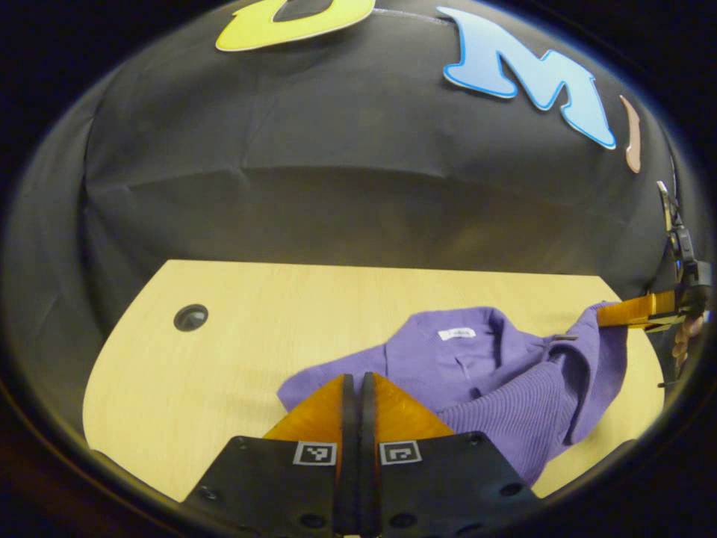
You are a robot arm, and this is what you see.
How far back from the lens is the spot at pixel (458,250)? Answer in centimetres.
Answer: ~39.0cm.
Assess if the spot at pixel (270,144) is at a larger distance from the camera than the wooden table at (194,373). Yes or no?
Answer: Yes.
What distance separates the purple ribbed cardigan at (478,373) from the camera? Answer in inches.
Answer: ~8.8in.
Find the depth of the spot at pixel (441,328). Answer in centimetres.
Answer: ~28.4cm.
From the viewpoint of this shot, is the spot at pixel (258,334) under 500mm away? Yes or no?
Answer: Yes.
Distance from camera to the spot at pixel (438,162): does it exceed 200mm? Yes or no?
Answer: Yes.
